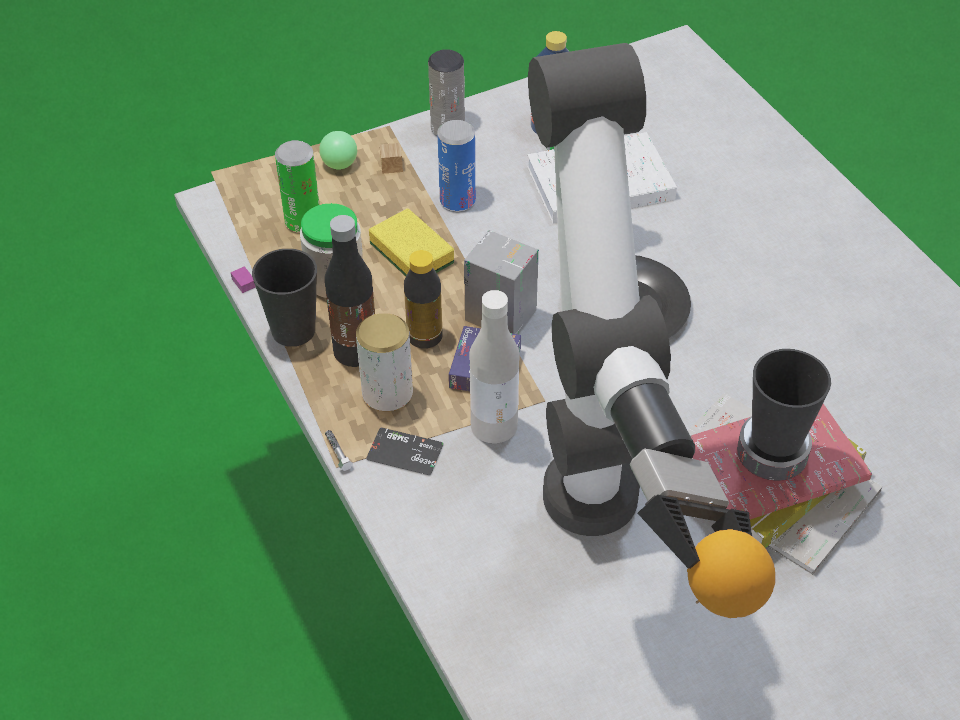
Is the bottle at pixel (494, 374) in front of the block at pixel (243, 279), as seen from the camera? Yes
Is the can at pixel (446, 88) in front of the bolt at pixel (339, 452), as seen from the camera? No
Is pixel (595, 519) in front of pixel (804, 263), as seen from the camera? Yes
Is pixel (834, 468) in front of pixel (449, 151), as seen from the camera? Yes
